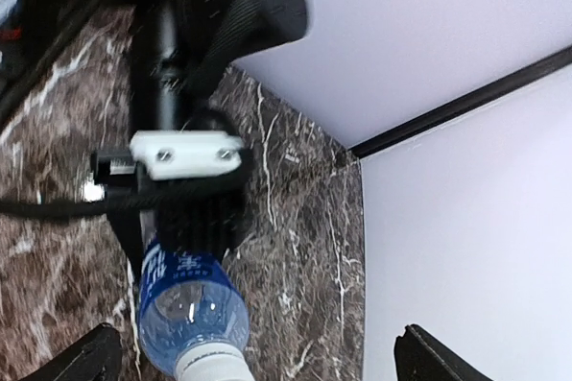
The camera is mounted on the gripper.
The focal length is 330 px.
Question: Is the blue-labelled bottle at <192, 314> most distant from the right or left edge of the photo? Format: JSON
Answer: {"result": "right"}

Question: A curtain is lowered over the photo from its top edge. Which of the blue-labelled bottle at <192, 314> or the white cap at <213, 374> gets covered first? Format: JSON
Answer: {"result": "the blue-labelled bottle"}

